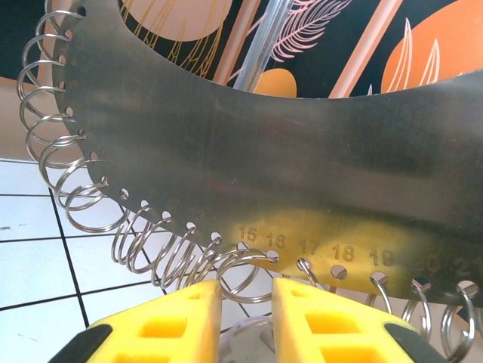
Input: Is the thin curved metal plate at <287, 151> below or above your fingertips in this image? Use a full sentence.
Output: The thin curved metal plate at <287, 151> appears above the fingertips in the image.
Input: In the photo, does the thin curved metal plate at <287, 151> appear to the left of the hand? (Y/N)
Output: N
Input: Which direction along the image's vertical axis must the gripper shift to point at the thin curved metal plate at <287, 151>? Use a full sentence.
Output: Going by the hand-eye camera, the hand must shift toward the thin curved metal plate at <287, 151> up.
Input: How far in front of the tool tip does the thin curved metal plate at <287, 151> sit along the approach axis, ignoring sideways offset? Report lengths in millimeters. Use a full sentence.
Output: Moving straight along its axis, the tool tip reaches the level of the thin curved metal plate at <287, 151> after 14mm.
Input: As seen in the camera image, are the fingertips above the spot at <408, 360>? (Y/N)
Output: Y.
